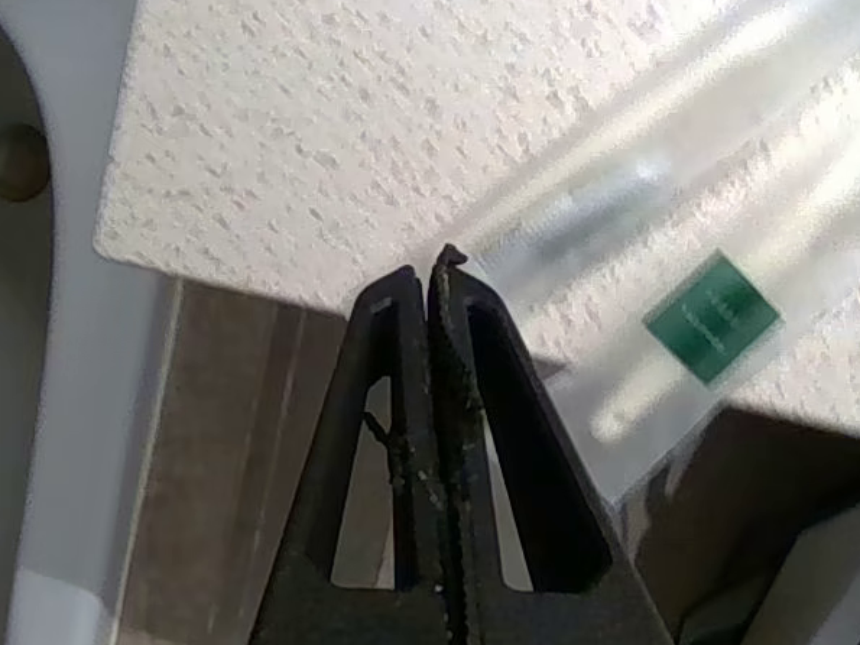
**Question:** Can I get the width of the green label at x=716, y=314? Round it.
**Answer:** Looks like 0.03 metres.

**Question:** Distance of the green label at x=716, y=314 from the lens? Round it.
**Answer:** The green label at x=716, y=314 sits about 0.26 metres away.

